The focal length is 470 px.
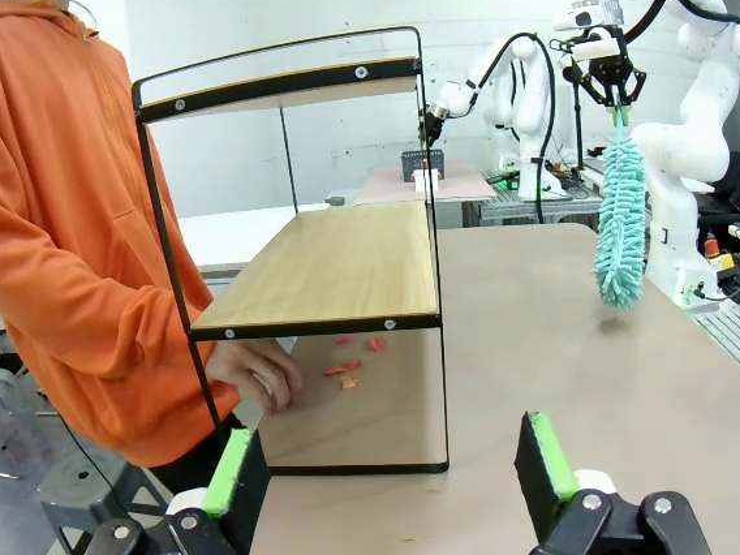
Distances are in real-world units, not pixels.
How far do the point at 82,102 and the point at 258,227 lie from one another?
0.911 meters

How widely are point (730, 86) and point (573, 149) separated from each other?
1983 millimetres

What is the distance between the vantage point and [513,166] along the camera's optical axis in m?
2.368

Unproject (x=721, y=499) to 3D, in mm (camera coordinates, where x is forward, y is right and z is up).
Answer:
(296, 310, -190)

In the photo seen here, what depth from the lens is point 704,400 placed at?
1.388 ft

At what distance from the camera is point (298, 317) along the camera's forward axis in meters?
0.358

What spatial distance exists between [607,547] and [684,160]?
3.145ft

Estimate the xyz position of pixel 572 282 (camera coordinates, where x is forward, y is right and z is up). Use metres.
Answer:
(0.762, 0.349, -0.006)

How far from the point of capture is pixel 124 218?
20.50 inches

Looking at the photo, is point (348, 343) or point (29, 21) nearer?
point (29, 21)

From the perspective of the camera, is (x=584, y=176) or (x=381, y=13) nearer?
(x=584, y=176)

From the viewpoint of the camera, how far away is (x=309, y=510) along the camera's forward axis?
1.217 ft

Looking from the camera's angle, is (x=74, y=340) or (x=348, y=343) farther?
(x=348, y=343)

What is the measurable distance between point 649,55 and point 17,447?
4.836 m

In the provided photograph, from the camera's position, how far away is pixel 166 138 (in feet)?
6.304

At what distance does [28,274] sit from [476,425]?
47.2 cm

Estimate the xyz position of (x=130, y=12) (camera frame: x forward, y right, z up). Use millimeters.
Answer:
(1697, -1063, 1208)

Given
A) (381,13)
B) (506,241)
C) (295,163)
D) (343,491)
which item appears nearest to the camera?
(343,491)

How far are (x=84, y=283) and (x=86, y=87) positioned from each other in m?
0.278

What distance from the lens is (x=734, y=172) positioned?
81.74 inches

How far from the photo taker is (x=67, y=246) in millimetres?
444

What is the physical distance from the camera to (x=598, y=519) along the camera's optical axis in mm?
80

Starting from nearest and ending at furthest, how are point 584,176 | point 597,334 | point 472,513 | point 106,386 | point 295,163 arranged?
1. point 472,513
2. point 106,386
3. point 597,334
4. point 584,176
5. point 295,163
